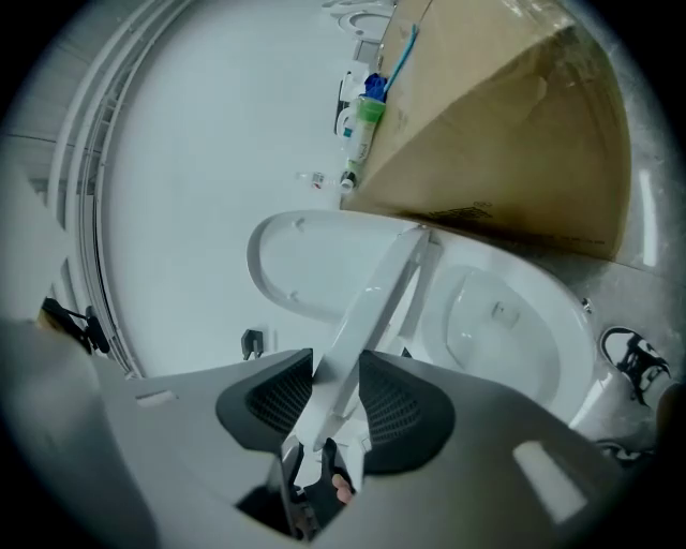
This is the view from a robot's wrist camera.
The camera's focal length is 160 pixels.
Operator: Depth reading at pixel [297, 250]? Report lengths in centimetres.
Robot: 52.4
Operator: Pick the nearer of pixel [378, 187] and pixel [245, 160].
Robot: pixel [378, 187]
Operator: Figure out whether pixel [417, 150] or pixel [326, 182] is nearer the camera.
Robot: pixel [417, 150]
Operator: Compared with pixel [319, 335], is pixel [384, 150] farther from the camera?
Robot: no
